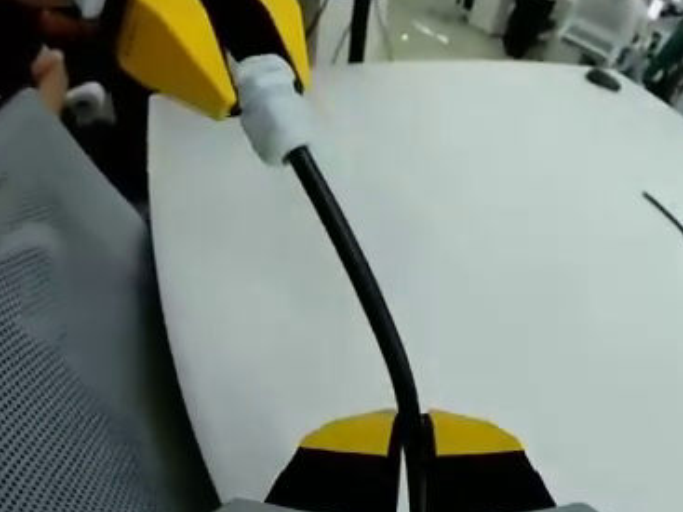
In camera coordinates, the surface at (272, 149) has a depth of 10 centimeters.
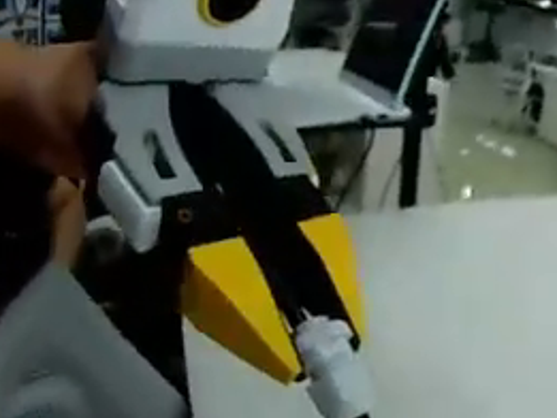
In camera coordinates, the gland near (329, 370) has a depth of 12 centimeters.
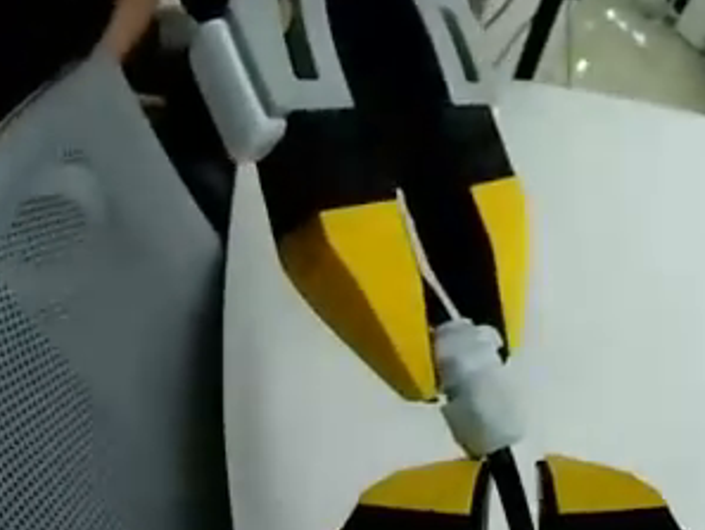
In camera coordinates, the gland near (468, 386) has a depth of 11 centimeters.
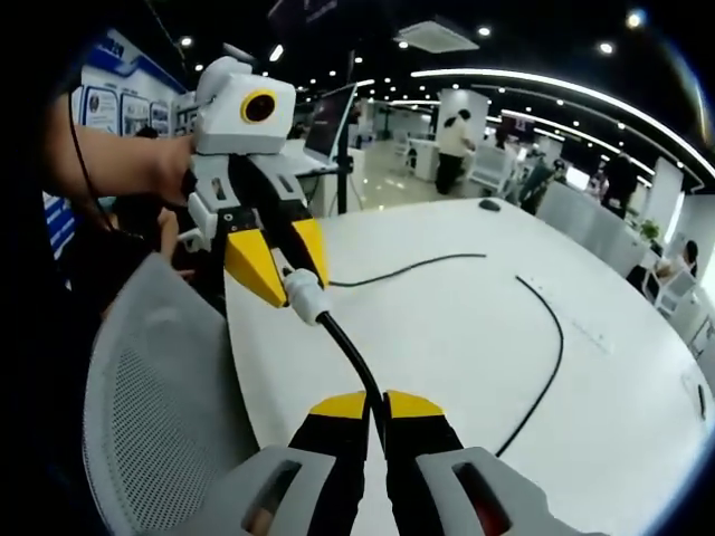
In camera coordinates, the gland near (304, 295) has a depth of 12 centimeters.
